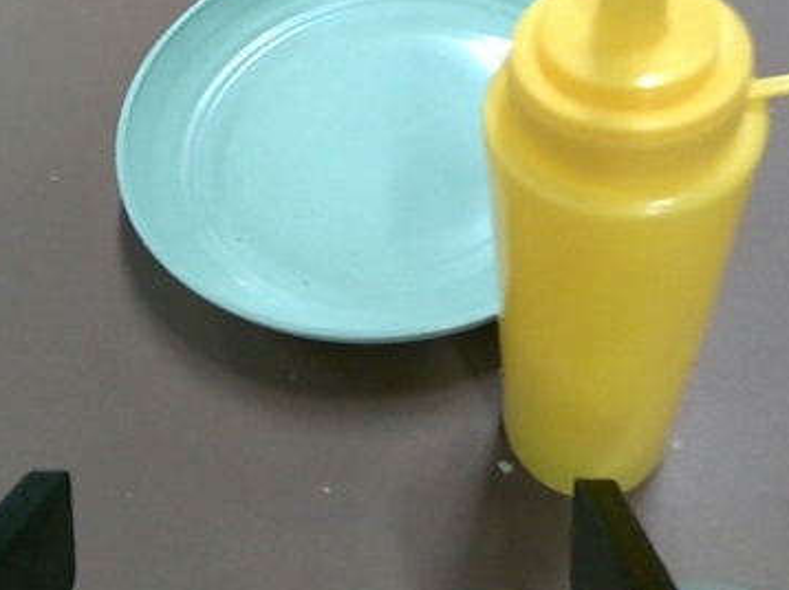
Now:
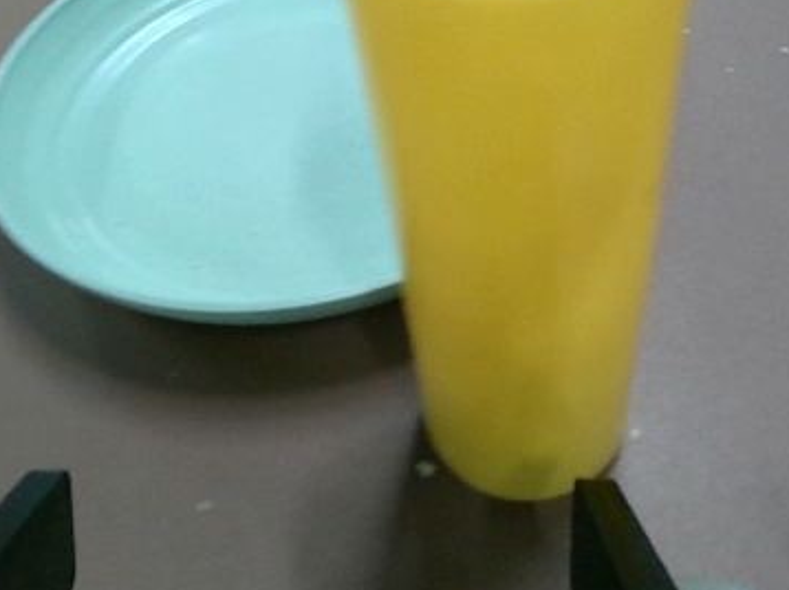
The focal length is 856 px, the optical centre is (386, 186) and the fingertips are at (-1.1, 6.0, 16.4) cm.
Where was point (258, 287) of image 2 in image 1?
[362, 303]
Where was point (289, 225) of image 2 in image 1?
[388, 247]
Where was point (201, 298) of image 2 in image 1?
[314, 315]
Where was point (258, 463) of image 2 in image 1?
[367, 456]
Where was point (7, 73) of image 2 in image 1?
[137, 96]
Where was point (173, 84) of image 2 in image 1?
[277, 105]
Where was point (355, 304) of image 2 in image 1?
[453, 331]
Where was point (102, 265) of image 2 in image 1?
[224, 277]
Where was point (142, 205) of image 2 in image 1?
[256, 222]
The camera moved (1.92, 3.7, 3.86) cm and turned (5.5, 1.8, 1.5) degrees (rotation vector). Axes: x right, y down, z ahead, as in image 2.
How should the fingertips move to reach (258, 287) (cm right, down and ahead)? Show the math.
Same point in image 1: (362, 303)
Lens distortion: small
Without the rotation = (362, 303) rotated by (-5.5, -1.8, -1.5) degrees = (339, 389)
Parallax in y = 389 - 287 = 102 px
Pixels from centre = 389 - 186 = 203 px
Depth = (focal length · move down - pixels from centre · move ahead) / parallax = (856 · 3.7 - 203 · 3.86) / 102 = (3167.2 - 783.58) / 102 = 2383.62 / 102 = 23.4 cm
Right of the camera = (x - centre x) · depth / focal length = (258 - 386) · 23.4 / 856 = -3.5 cm
Down from the camera = (y - centre y) · depth / focal length = (287 - 186) · 23.4 / 856 = 2.8 cm
Offset = (right, down, depth) - fingertips = (-3.5, 2.8, 23.4) - (-1.1, 6.0, 16.4) = (-2.4, -3.2, 7.0) cm
Is that point where the fingertips would close? no
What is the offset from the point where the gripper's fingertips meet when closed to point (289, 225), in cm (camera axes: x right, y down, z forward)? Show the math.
Same point in image 1: (388, 247)
Lens distortion: small
Without the rotation = (388, 247) rotated by (-5.5, -1.8, -1.5) degrees = (364, 331)
Parallax in y = 331 - 225 = 106 px
Pixels from centre = 331 - 186 = 145 px
Depth = (focal length · move down - pixels from centre · move ahead) / parallax = (856 · 3.7 - 145 · 3.86) / 106 = (3167.2 - 559.7) / 106 = 2607.5 / 106 = 24.6 cm
Right of the camera = (x - centre x) · depth / focal length = (289 - 386) · 24.6 / 856 = -2.8 cm
Down from the camera = (y - centre y) · depth / focal length = (225 - 186) · 24.6 / 856 = 1.1 cm
Offset = (right, down, depth) - fingertips = (-2.8, 1.1, 24.6) - (-1.1, 6.0, 16.4) = (-1.7, -4.9, 8.2) cm
Is that point where the fingertips would close? no
